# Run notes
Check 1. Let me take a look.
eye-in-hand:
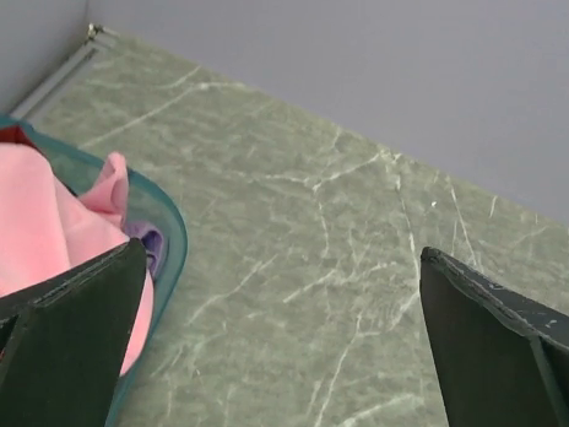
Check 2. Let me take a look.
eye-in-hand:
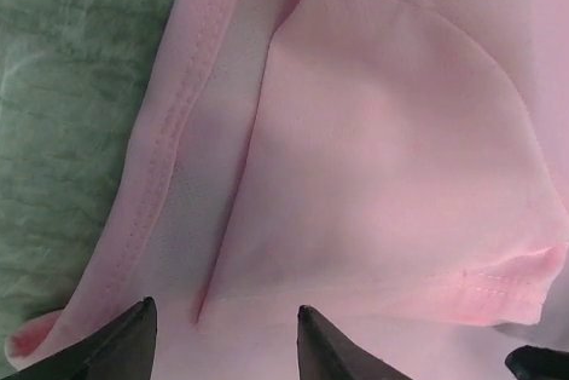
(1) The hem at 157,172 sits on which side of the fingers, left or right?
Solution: left
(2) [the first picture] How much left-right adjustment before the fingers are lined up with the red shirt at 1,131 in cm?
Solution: 22.8 cm to the left
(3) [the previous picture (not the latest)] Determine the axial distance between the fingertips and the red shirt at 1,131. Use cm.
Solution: 19.1 cm
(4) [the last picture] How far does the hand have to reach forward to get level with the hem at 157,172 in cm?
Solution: 2.5 cm
